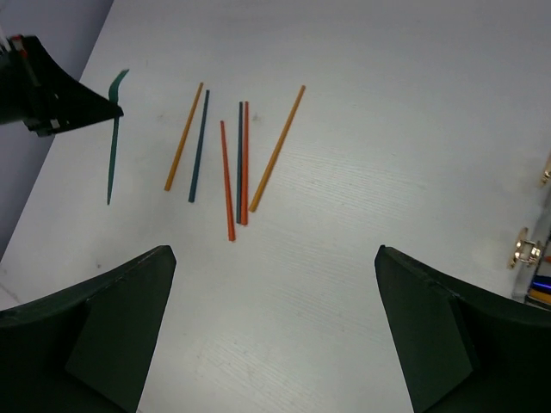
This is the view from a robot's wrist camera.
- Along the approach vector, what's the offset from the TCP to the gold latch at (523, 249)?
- 7.9 centimeters
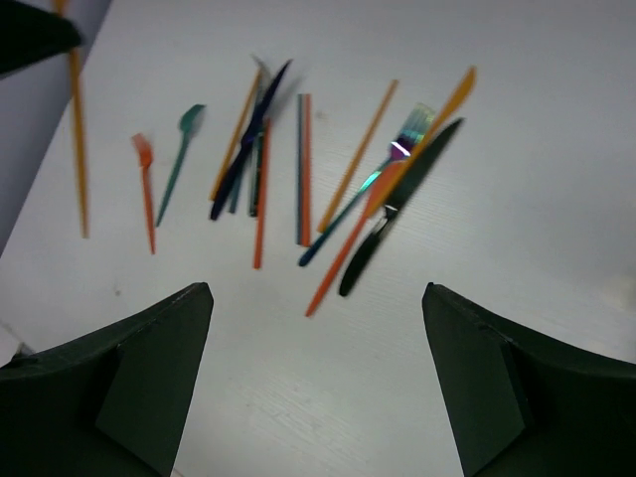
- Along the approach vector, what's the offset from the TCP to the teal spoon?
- 34.4 centimeters
